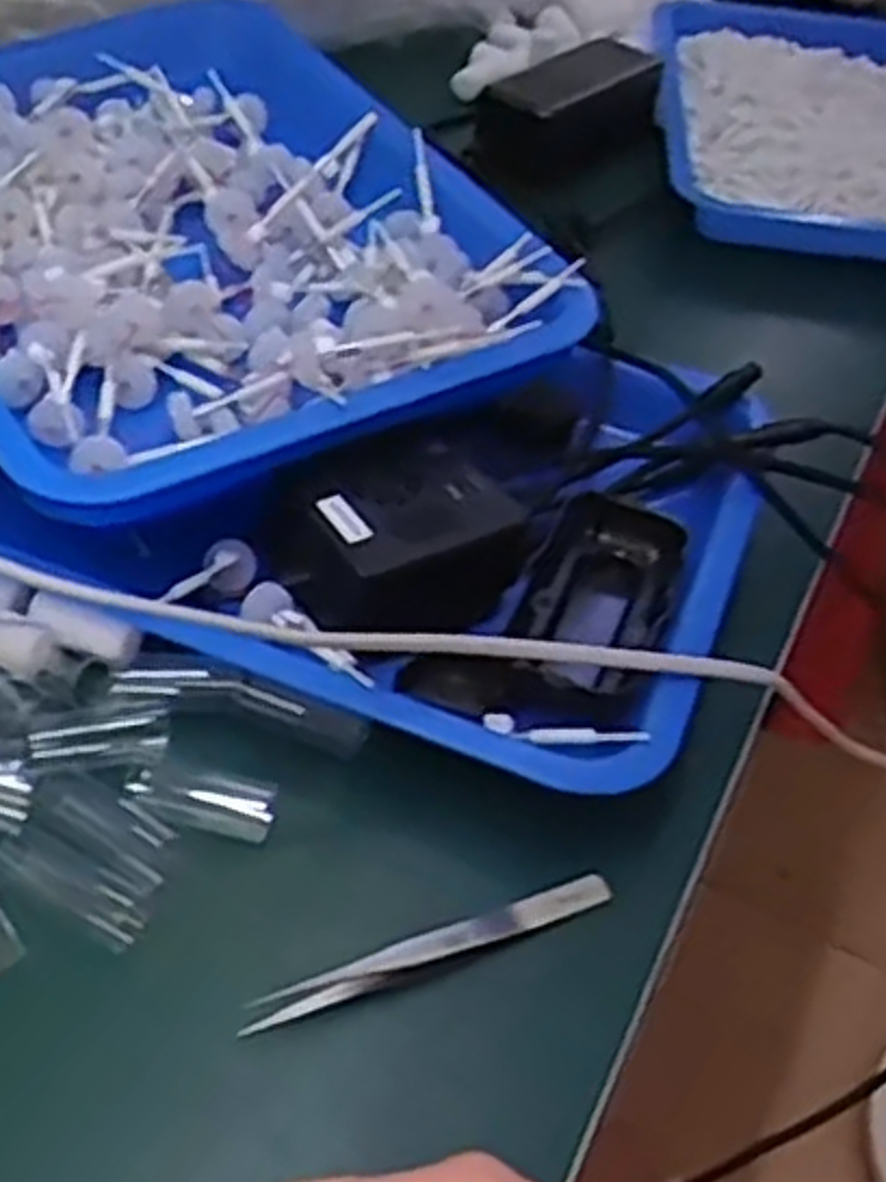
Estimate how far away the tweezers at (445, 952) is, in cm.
41.1
